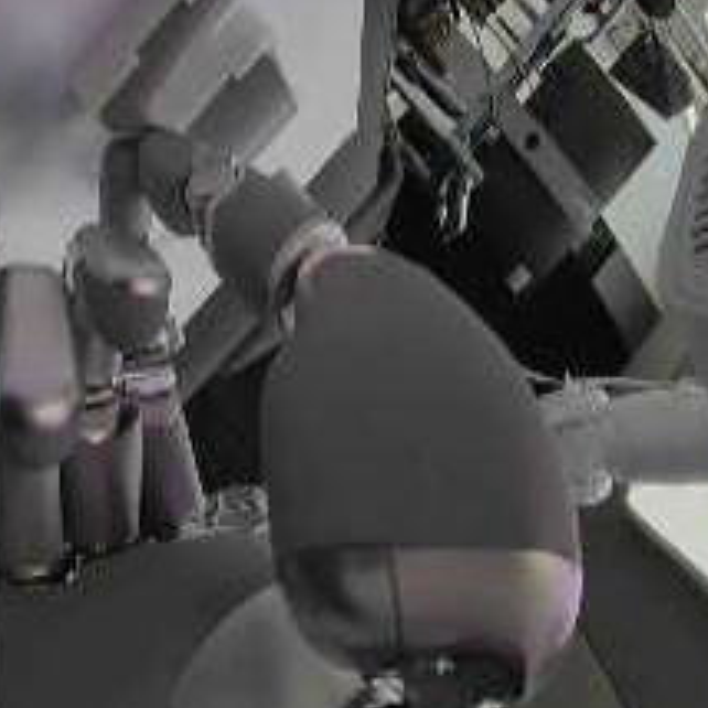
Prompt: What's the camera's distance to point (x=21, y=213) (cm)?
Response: 11.1 cm

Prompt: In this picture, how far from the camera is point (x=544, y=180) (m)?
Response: 1.161 m

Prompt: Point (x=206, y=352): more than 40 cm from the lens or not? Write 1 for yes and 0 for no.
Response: 1

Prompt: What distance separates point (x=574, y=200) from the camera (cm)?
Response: 115.5 cm

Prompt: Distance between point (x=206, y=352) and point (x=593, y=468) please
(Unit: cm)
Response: 51.6 cm

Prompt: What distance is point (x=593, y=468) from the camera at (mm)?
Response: 541 mm

